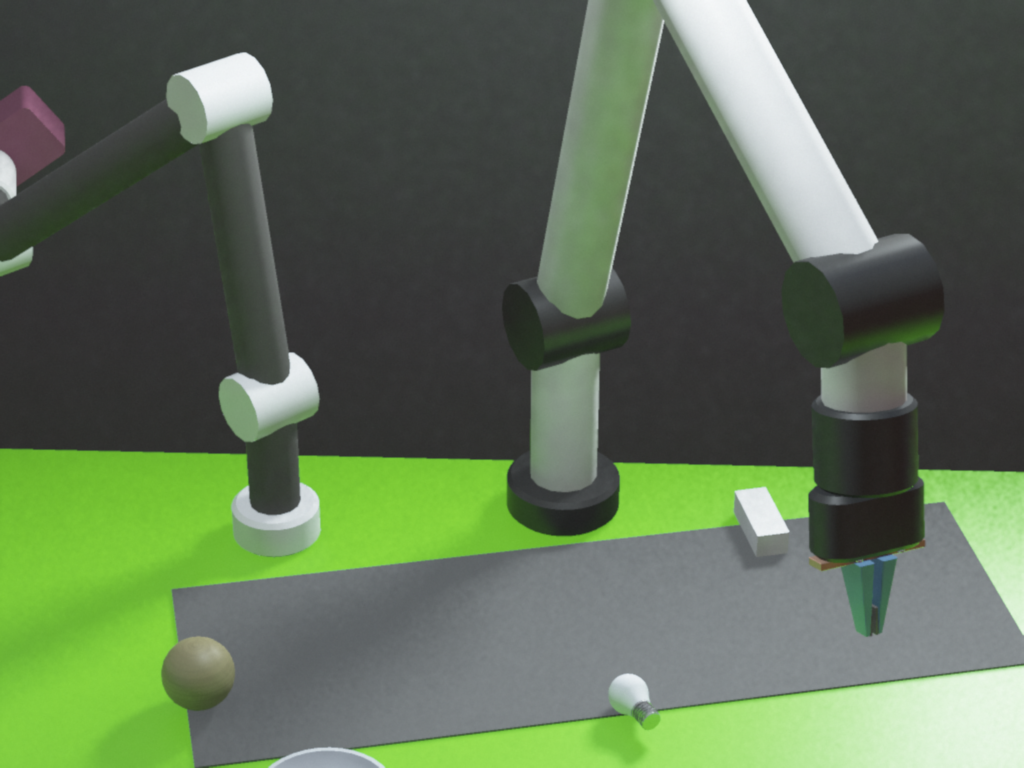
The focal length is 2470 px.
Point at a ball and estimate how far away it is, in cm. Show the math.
Location: (197, 673)
Opposite edges: (161, 674), (234, 674)
Span in the image = 234 - 161 = 73 px
Physical span ~ 5.5 cm
Depth = focal length * physical span / span in the image = 2470 * 5.5 / 73 = 186.1 cm
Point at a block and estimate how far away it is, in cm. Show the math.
Location: (761, 522)
Opposite edges: (743, 531), (778, 513)
Span in the image = sqrt((778 - 743)**2 + (531 - 513)**2) = 39 px
Physical span ~ 3.3 cm
Depth = focal length * physical span / span in the image = 2470 * 3.3 / 39 = 209.0 cm
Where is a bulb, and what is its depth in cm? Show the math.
Location: (633, 700)
Opposite edges: (619, 676), (645, 729)
Span in the image = sqrt((645 - 619)**2 + (729 - 676)**2) = 59 px
Physical span ~ 4.7 cm
Depth = focal length * physical span / span in the image = 2470 * 4.7 / 59 = 196.8 cm
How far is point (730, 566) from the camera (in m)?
2.07
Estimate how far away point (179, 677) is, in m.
1.88
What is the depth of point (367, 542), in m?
2.10
